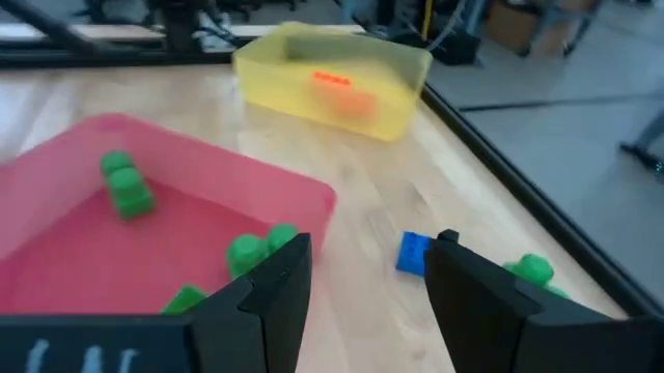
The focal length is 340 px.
Operator: How far should the fingers shift up or down, in the wrist frame, to be in line with the green block at pixel (x=247, y=253) in mm?
Robot: down by 82 mm
Operator: Looking at the image, how far left or right of the fingertips is the green block at pixel (x=247, y=253) in mm?
Robot: left by 77 mm
Operator: Is the blue block at pixel (x=413, y=241) inside 80 mm of the manipulator's finger tips?
Robot: no
Operator: Given the gripper's current pointing direction, how far ahead of the fingertips is the green block at pixel (x=247, y=253) in mm?
Robot: 128 mm
